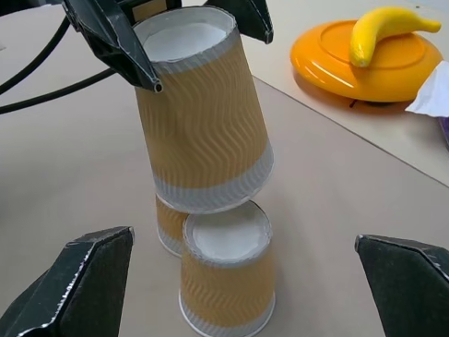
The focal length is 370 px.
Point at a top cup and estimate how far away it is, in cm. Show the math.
Pixel: (211, 157)
Opposite edges: (142, 122), (257, 97)
Apparent size = sqrt((257 - 142)**2 + (122 - 97)**2) = 118 px
True size ~ 6.0 cm
Distance from the camera = focal length * true size / apparent size = 370 * 6.0 / 118 = 18.8 cm
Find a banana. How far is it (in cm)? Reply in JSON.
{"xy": [385, 22], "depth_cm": 44.5}
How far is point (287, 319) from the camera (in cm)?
26.4
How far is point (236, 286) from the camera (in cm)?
21.1
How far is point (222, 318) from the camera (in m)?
0.235
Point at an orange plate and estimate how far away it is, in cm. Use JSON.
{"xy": [404, 60], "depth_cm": 43.2}
